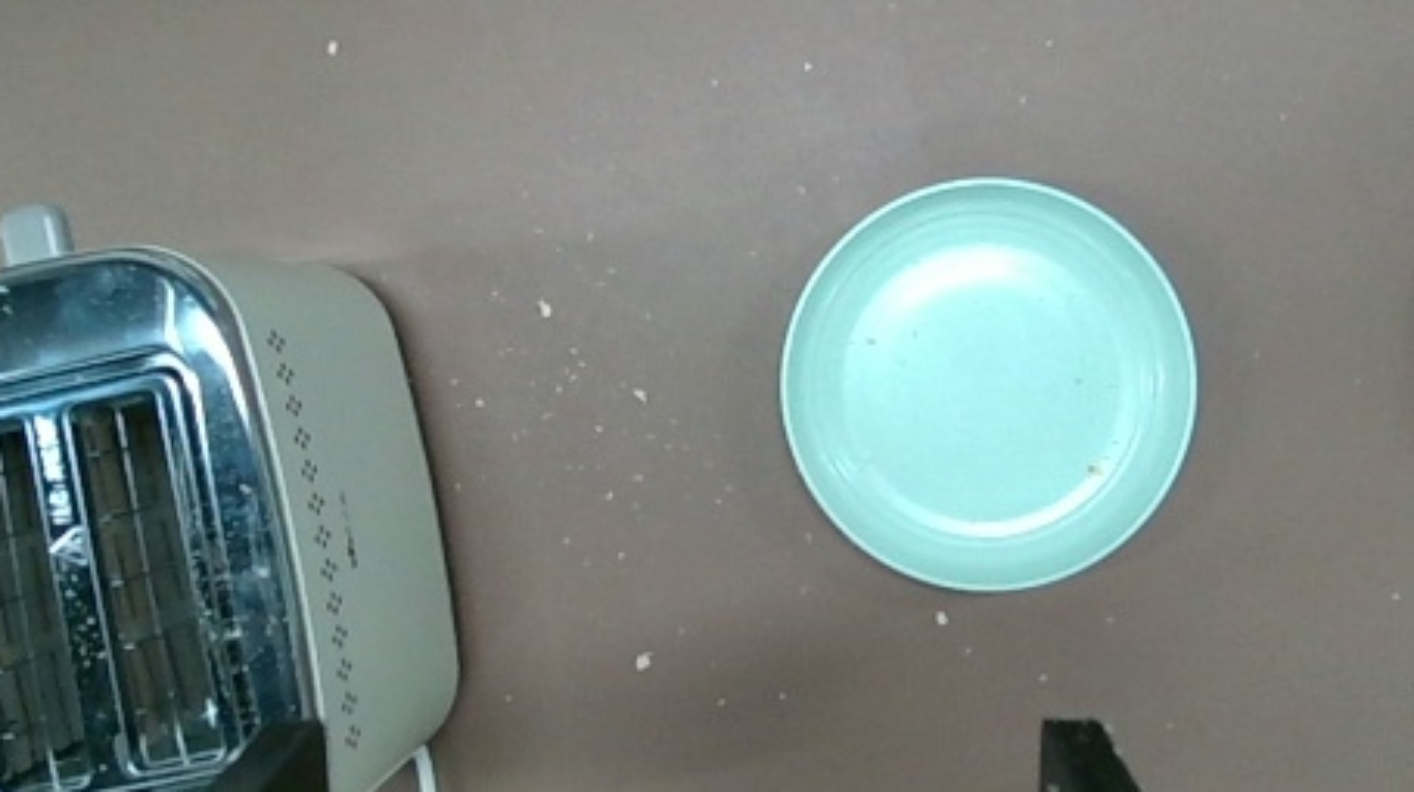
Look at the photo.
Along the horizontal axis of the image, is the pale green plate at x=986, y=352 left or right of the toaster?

Right.

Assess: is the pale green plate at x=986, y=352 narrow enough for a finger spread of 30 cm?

Yes.

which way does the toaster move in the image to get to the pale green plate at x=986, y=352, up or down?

Up.

